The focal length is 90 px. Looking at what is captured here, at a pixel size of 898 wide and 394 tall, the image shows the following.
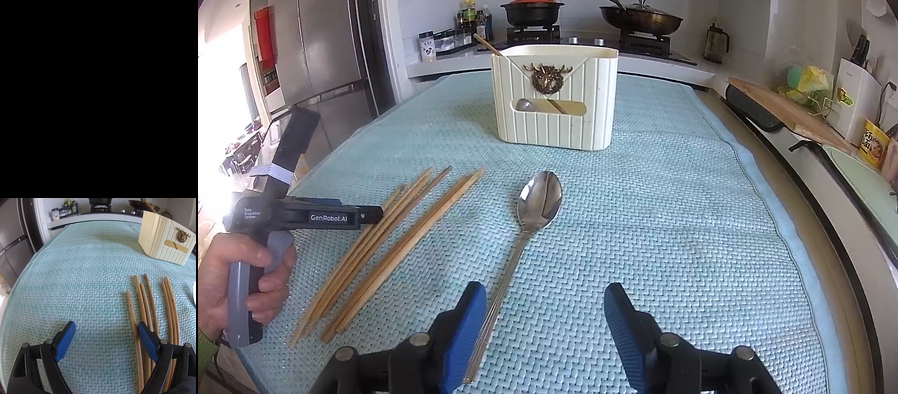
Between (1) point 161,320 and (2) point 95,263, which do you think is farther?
(2) point 95,263

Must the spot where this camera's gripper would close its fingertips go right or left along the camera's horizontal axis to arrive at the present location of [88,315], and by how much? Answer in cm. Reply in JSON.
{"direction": "left", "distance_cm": 2.5}

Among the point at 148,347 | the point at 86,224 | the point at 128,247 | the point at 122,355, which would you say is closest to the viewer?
the point at 148,347

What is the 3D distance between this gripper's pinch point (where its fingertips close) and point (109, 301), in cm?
3.1

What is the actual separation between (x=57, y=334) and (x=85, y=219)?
26.46 inches

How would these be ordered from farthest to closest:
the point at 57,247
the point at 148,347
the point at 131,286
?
the point at 57,247, the point at 131,286, the point at 148,347

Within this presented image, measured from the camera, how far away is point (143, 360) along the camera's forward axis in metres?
0.086

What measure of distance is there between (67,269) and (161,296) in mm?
193

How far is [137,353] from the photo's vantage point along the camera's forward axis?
0.303 ft

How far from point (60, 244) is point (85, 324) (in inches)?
11.43

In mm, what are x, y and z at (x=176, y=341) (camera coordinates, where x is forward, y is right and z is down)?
(87, 113, 67)

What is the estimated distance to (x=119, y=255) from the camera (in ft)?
0.691

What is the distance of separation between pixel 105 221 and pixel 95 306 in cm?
58.0

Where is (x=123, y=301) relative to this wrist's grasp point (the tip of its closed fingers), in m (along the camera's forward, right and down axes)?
(0.008, 0.027, -0.029)

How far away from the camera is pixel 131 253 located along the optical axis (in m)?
0.216

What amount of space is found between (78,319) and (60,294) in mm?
56

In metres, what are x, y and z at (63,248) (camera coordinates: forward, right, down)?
(0.250, -0.111, -0.147)

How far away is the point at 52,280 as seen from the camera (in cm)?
17.3

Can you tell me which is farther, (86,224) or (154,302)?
(86,224)

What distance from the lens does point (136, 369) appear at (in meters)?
0.080

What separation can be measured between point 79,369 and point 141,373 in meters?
0.076

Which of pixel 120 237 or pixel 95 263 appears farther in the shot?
pixel 120 237

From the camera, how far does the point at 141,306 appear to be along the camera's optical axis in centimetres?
12.8

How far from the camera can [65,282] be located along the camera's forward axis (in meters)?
0.166

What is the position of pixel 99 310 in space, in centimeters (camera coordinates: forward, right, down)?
(13.1, 0.2, 2.1)

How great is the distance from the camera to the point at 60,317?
12.7cm

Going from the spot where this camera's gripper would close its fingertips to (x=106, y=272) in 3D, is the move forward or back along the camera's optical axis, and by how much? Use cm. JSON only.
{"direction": "forward", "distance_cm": 4.4}
